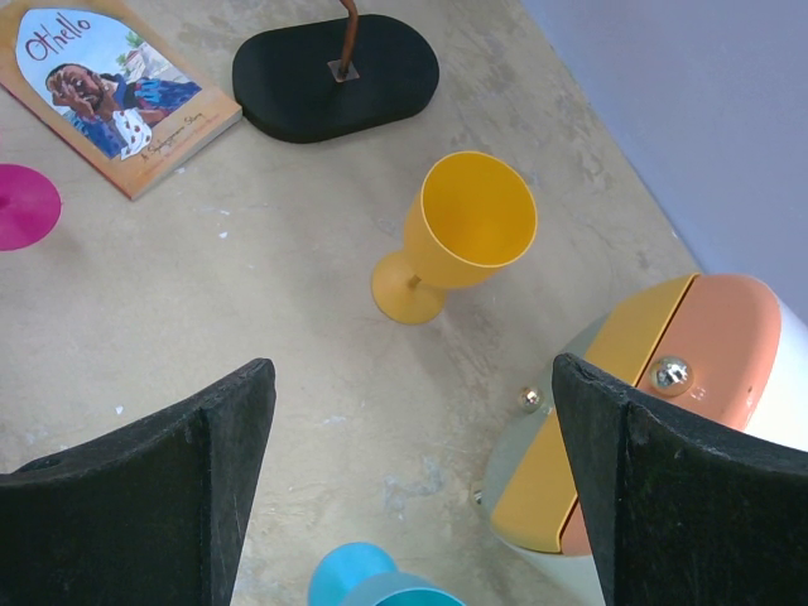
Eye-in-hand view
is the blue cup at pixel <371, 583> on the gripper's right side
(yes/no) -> No.
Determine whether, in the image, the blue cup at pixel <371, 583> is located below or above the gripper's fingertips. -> In the image, the blue cup at pixel <371, 583> is below the gripper's fingertips.
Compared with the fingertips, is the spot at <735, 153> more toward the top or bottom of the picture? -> The spot at <735, 153> is nearer the top of the picture than the fingertips.
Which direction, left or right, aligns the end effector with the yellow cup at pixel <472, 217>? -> Hmm, right.
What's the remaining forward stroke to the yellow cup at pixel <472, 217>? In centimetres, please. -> Still 21.2 centimetres.
